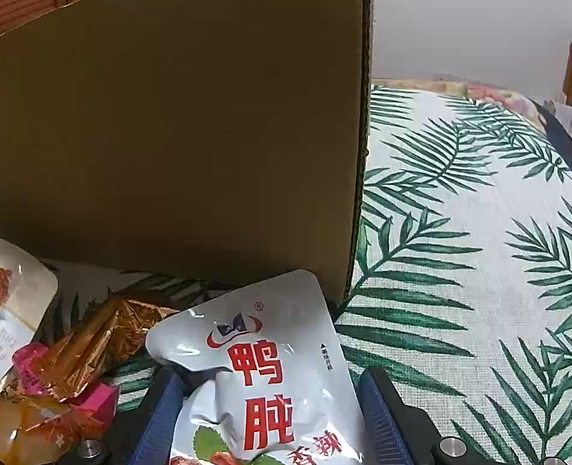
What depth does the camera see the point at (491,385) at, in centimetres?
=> I'd estimate 11.4 centimetres.
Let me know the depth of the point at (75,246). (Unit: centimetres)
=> About 16.2 centimetres from the camera.
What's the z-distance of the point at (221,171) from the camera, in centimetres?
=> Estimated at 11.3 centimetres.
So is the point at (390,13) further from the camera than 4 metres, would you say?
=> No
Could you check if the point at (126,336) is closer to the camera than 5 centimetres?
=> No
